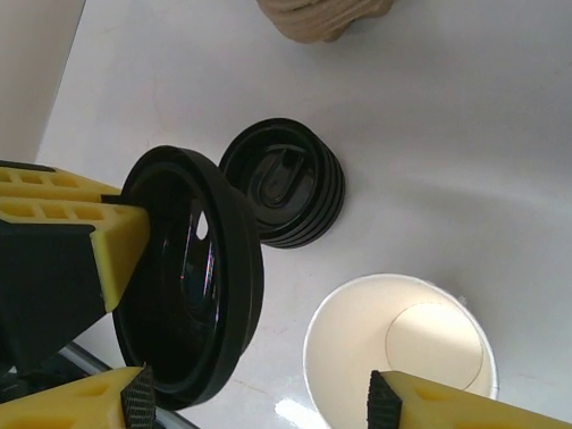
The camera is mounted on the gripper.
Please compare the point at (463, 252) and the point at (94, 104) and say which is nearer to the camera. The nearer one is the point at (463, 252).
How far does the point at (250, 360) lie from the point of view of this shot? Depth: 361mm.
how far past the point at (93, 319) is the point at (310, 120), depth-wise Roughly 223mm.
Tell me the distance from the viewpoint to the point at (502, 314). The depth is 286mm.
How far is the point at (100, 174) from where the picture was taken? Close to 492mm.
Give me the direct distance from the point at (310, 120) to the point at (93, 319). It's about 266mm.
